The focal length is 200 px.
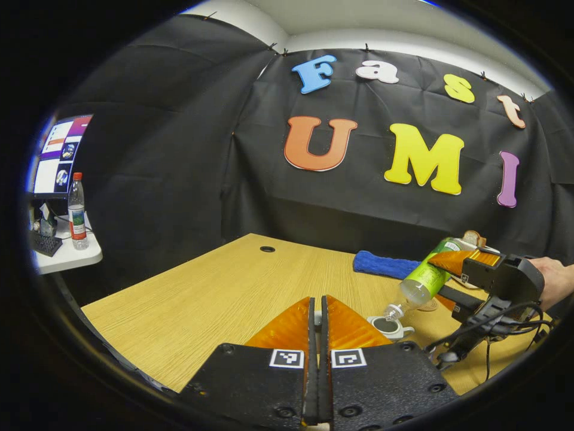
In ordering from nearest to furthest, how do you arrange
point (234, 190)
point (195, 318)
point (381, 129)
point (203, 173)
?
point (195, 318)
point (381, 129)
point (203, 173)
point (234, 190)

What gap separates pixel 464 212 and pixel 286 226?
764 millimetres

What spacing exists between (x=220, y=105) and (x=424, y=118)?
37.10 inches

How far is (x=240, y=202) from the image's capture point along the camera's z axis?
0.876 metres

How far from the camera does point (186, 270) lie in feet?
1.298

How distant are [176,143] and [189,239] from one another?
458 millimetres

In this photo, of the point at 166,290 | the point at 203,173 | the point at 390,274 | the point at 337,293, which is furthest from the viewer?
the point at 203,173

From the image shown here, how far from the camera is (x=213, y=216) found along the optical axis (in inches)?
33.57

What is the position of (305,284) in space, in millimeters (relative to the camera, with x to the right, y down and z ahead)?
(41, 188, 429)

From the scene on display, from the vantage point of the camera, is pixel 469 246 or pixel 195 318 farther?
pixel 469 246

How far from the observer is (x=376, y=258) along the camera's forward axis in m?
0.599

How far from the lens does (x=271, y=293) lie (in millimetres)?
373

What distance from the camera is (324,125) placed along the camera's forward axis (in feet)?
2.529

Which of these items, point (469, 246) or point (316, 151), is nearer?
point (469, 246)

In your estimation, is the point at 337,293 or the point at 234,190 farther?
the point at 234,190

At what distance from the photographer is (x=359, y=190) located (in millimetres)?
694

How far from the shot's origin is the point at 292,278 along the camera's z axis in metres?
0.458

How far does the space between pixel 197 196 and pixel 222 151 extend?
26.7 centimetres

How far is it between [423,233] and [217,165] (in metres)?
0.939

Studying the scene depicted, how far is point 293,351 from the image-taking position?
66 millimetres

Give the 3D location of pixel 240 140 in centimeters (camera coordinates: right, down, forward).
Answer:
(-23.4, -40.2, 84.0)

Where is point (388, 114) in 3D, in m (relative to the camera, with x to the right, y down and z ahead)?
(0.427, -0.519, 0.649)
